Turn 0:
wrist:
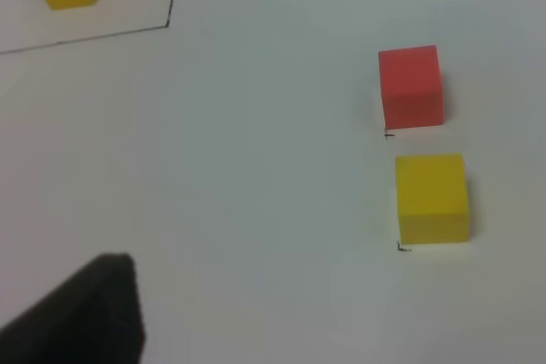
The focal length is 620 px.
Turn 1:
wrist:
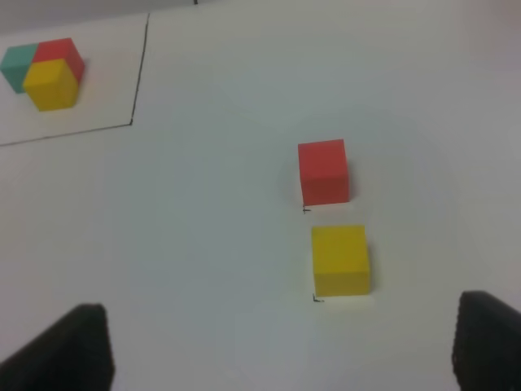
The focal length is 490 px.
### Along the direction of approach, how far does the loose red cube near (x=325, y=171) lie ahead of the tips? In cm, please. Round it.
29cm.

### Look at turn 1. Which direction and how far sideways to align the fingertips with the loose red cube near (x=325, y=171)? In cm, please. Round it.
Right by 5cm.

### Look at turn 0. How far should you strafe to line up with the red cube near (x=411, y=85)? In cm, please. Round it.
Right by 5cm.

